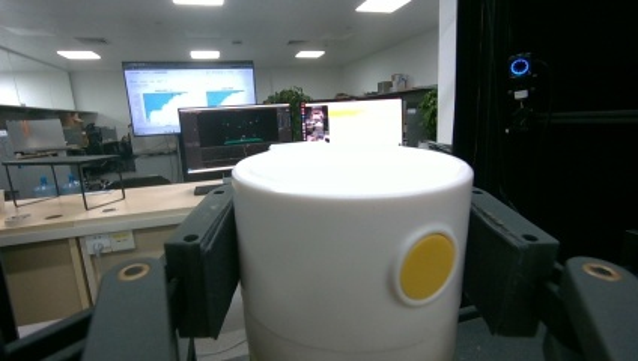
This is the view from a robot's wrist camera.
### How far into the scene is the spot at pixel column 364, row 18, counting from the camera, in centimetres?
Approx. 429.0 centimetres.

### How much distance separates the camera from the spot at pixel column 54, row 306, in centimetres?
Approx. 123.0 centimetres.

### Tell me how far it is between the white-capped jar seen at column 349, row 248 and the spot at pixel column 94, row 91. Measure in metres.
Approx. 5.857 metres.

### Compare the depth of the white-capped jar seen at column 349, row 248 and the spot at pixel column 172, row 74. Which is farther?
The spot at pixel column 172, row 74.

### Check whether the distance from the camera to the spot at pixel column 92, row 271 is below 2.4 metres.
Yes.

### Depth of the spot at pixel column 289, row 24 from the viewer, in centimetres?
Approx. 431.4 centimetres.

